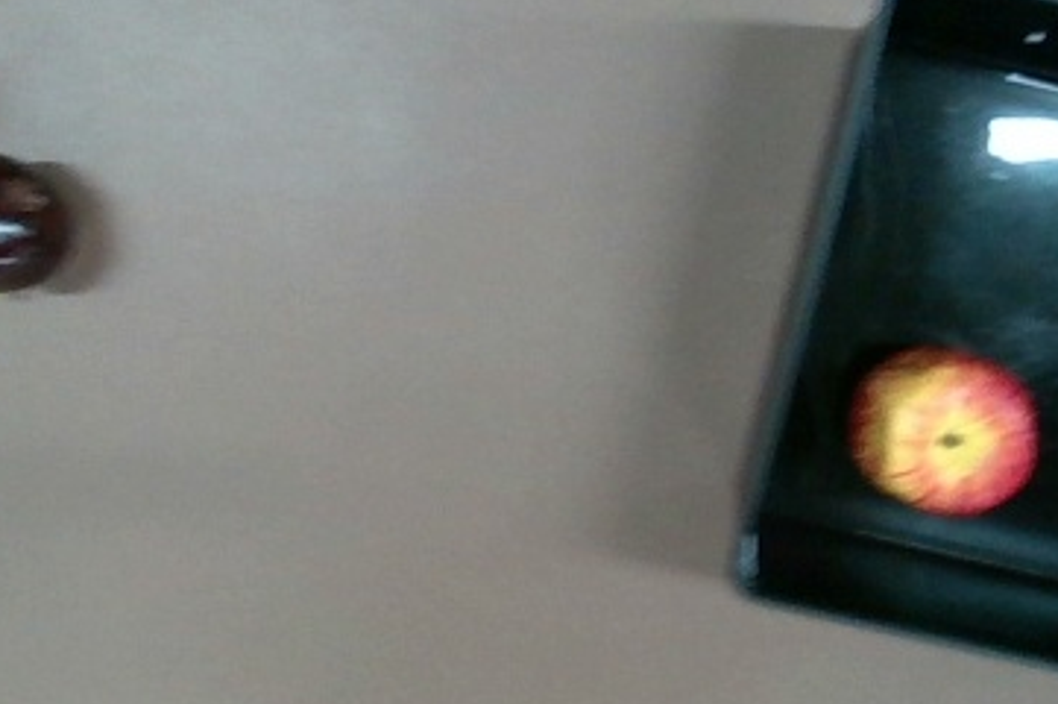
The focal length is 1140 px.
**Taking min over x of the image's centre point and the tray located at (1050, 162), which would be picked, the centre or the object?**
The centre

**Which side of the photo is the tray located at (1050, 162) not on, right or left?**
Left

